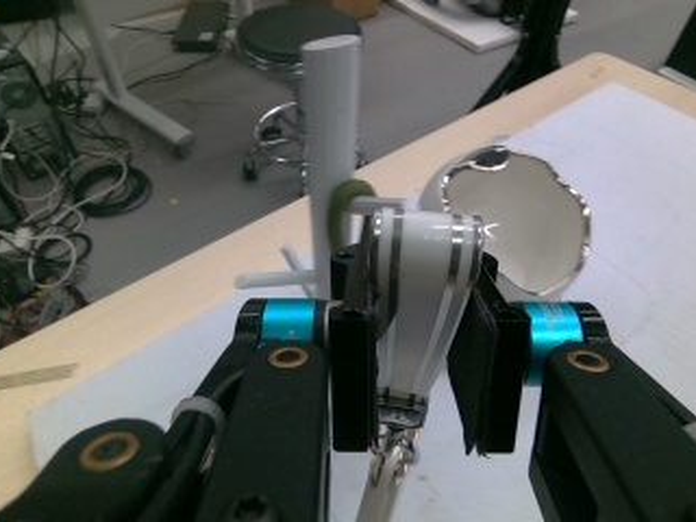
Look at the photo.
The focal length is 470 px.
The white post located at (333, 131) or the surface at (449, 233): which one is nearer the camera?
The closer one is the surface at (449, 233).
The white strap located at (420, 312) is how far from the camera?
I'd estimate 9.1 cm.
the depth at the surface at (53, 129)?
Estimated at 140.9 cm.
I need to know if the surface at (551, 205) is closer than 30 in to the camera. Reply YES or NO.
YES
